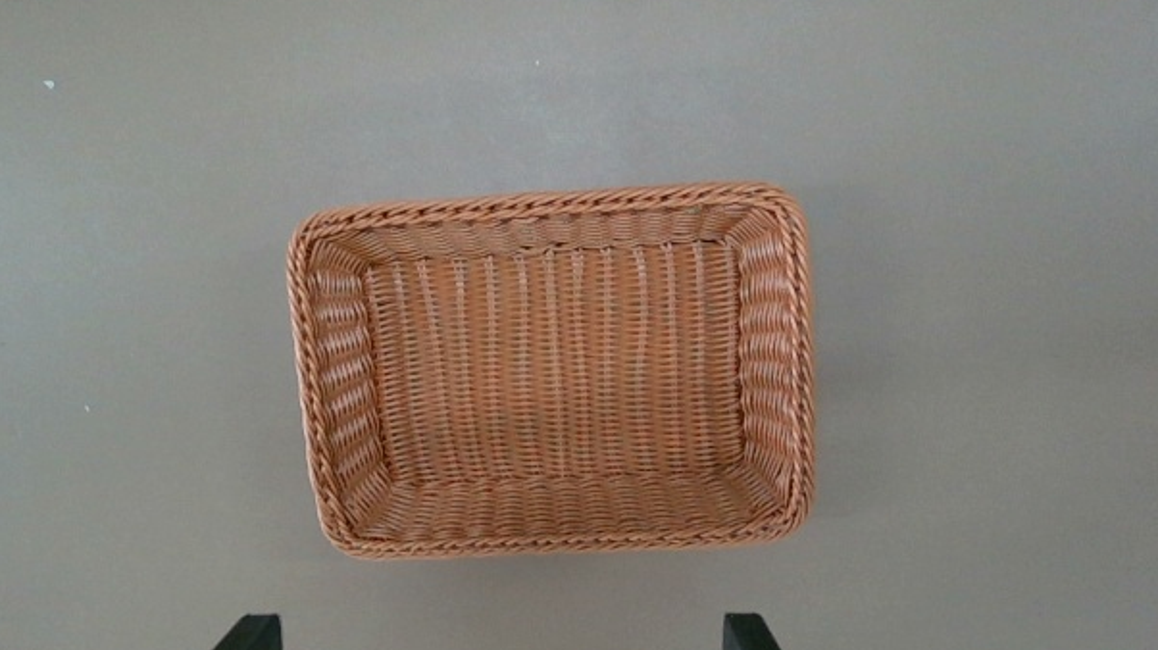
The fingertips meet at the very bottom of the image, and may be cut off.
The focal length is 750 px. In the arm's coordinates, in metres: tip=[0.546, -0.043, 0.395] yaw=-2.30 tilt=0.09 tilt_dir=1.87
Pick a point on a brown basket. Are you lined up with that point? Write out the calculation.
Brown basket: at (316, 379)
Going straight down, the gripper lands at: (564, 343)
Error right in the picture ~ -0.164 m
Error up in the picture ~ -0.013 m
Picture right, in the arm's axes = (cos(yaw), sin(yaw)) = (cos(-2.30), sin(-2.30)) = (-0.666, -0.746)
Picture up, in the arm's axes = (-sin(yaw), cos(yaw)) = (0.746, -0.666)
Move = error right * picture right + error up * picture up = -0.164 * (-0.666, -0.746) + (-0.013) * (0.746, -0.666) = (0.100, 0.131) m
Target = tip + move = (0.546, -0.043) + (0.100, 0.131) = (0.646, 0.088) m
Distance to move = sqrt(0.100**2 + 0.131**2) = 0.165 m
Lined up (within 0.02 m)? 0.165 >= 0.02, so no
